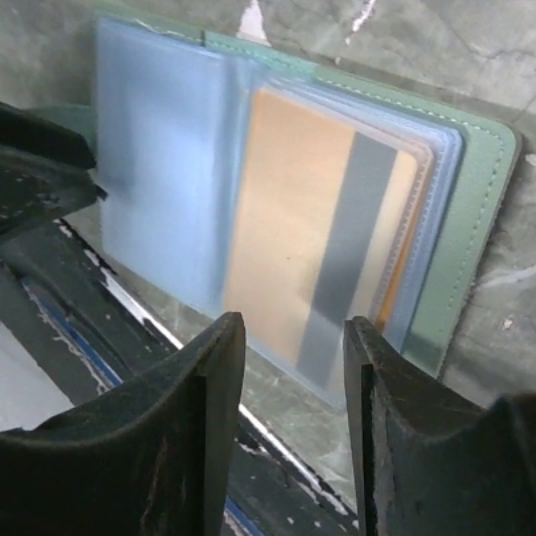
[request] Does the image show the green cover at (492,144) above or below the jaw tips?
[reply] above
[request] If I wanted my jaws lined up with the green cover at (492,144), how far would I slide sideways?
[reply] 4.6 centimeters right
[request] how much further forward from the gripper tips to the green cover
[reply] 1.9 centimeters
